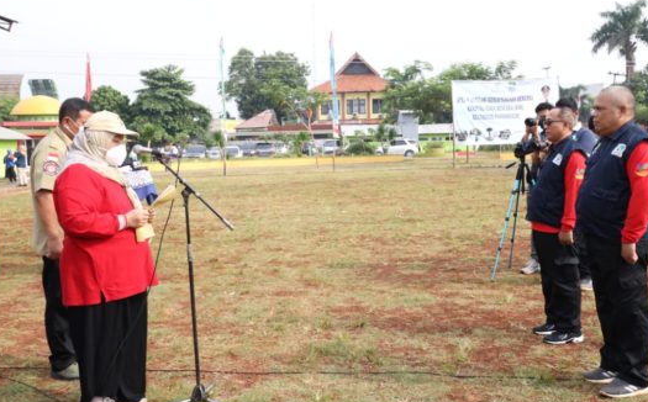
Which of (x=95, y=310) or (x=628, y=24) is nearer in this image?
(x=95, y=310)

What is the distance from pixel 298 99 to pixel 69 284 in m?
65.4

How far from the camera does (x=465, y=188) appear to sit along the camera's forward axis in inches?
769

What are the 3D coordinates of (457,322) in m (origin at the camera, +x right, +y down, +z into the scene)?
(1.20, 1.09, 6.02)

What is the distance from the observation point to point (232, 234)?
467 inches

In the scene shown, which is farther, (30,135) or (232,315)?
(30,135)

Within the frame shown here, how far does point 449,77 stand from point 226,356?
5263 cm

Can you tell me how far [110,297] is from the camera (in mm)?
3879

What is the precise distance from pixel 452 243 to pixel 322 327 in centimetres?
463

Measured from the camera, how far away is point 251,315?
649 cm

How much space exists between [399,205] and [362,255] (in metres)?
6.43

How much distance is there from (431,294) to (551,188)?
7.07ft

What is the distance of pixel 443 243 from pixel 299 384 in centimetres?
592

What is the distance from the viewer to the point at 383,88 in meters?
73.9

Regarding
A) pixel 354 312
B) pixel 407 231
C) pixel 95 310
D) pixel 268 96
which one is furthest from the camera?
pixel 268 96

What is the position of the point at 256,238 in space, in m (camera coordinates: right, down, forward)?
(-1.15, 0.63, 11.36)

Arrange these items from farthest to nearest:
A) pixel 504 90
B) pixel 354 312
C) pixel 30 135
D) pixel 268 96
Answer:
pixel 268 96, pixel 30 135, pixel 504 90, pixel 354 312

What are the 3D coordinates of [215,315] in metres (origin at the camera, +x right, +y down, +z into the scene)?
(-1.05, 1.10, 6.53)

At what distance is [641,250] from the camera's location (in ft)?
13.8

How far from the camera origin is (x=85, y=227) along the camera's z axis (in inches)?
144

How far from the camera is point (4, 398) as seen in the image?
15.0 feet

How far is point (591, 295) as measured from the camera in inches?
270

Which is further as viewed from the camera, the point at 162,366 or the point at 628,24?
the point at 628,24
